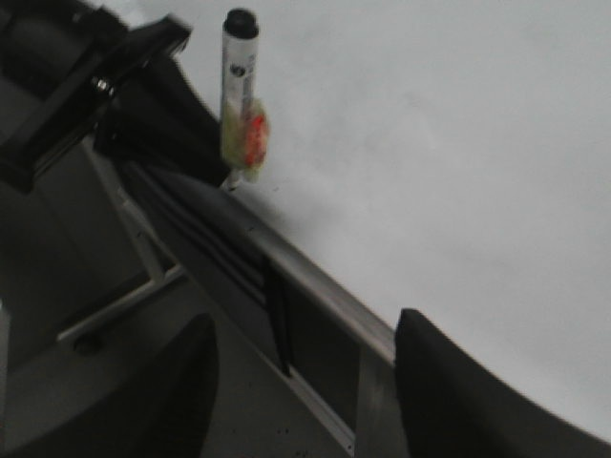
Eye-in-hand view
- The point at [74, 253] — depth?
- around 1.129 m
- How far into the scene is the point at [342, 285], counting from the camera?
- around 0.328 m
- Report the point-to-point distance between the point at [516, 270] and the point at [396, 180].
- around 0.093 m
